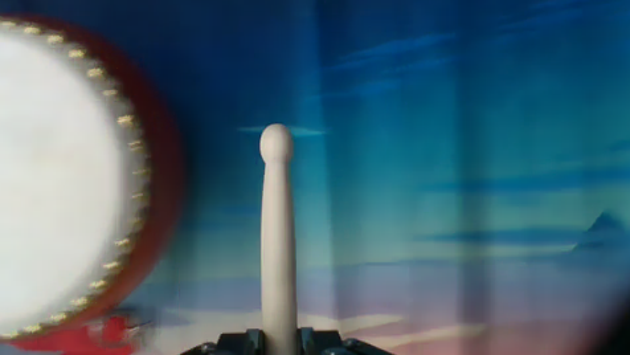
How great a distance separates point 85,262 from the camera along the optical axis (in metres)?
0.277

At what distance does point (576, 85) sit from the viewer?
41.1 cm

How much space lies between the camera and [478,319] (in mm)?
407

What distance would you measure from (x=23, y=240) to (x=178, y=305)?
138 millimetres

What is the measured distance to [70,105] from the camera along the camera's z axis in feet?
0.897

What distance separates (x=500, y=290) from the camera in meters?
0.408

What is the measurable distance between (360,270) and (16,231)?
0.215 meters

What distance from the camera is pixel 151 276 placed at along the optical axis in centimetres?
39.0

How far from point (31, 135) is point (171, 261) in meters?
0.145

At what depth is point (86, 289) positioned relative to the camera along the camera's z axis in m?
0.279

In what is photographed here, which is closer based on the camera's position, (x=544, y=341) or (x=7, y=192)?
(x=7, y=192)

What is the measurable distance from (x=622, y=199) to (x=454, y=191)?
4.49 inches

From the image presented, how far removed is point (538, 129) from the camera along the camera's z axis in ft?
1.342

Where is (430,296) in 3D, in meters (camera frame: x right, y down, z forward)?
(0.077, 0.079, 0.405)

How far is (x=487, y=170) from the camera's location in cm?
40.7

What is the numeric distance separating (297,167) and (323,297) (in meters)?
0.088

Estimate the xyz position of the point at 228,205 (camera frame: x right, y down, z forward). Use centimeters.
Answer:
(-5.7, 1.9, 39.4)

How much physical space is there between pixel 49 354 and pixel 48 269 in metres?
0.140

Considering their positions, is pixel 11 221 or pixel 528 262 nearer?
pixel 11 221

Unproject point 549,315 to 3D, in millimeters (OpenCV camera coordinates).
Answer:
(158, 93, 411)

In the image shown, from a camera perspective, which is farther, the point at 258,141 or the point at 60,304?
the point at 258,141
